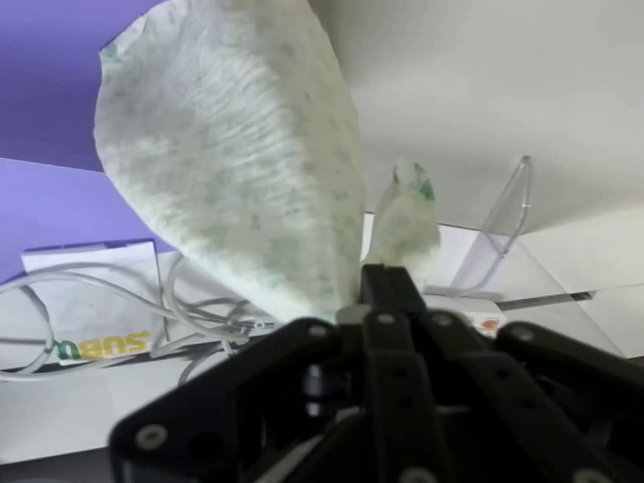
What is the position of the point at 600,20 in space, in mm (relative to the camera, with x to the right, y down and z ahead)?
(274, -218, 501)

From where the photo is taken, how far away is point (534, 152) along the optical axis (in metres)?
0.575

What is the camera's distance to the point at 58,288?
19.48 inches

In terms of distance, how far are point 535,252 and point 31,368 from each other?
2.108 feet

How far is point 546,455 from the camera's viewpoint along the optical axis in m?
0.076

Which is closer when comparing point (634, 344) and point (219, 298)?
point (219, 298)

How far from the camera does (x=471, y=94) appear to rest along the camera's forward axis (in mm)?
510

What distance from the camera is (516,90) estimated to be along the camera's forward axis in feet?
1.710

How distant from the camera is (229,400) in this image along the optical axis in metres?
0.094

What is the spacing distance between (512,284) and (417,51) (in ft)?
1.190

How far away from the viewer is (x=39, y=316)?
51.6cm

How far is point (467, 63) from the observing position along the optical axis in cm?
49.0

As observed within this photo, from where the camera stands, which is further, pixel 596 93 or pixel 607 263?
pixel 607 263

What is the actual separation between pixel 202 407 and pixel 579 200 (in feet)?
2.140

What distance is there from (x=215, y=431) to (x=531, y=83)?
53.2 centimetres

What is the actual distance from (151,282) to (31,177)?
157mm

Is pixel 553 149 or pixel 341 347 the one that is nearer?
pixel 341 347

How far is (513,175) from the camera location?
0.585 meters

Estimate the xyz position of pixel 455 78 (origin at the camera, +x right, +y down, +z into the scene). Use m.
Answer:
(0.132, -0.162, 0.495)

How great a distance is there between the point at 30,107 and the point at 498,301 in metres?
0.603

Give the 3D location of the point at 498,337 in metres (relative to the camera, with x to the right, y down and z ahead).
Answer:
(0.044, 0.024, 0.127)

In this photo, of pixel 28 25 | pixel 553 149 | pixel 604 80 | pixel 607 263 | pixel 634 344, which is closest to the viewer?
pixel 28 25

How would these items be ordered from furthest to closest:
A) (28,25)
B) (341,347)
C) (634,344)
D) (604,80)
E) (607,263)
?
(634,344) > (607,263) > (604,80) > (28,25) > (341,347)
